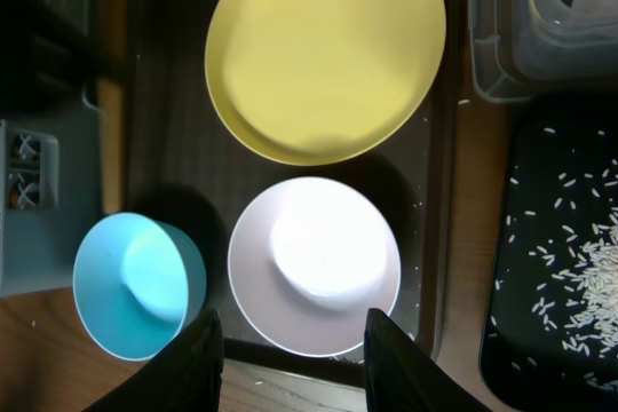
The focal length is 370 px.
the white bowl near column 315, row 266 sideways distance from gripper: right 2.0 cm
the white bowl near column 315, row 266 approach depth from fingertips: 17.3 cm
